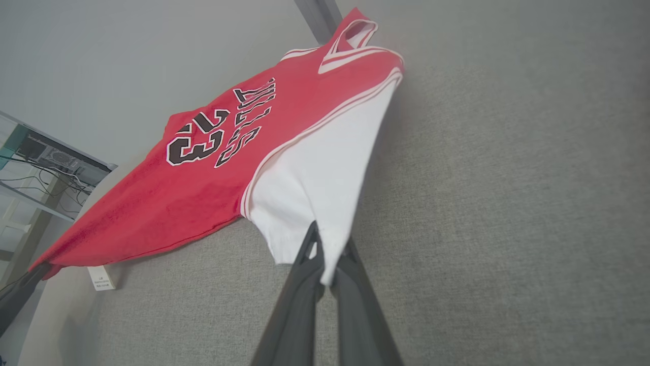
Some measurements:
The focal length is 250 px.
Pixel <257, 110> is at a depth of 28.3 cm.
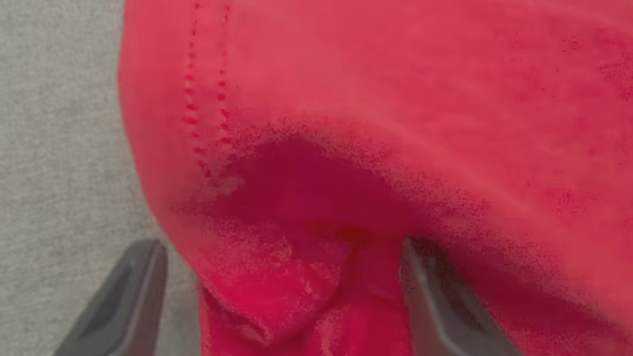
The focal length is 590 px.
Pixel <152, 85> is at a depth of 9.5 cm.
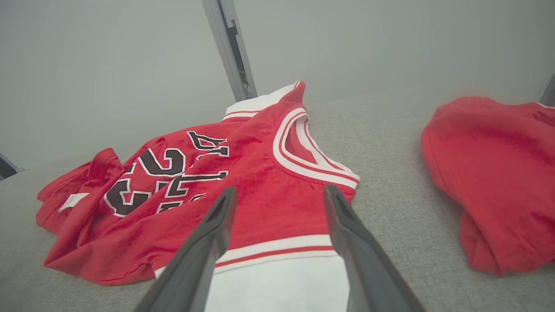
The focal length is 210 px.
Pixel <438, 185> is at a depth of 17.6 cm.
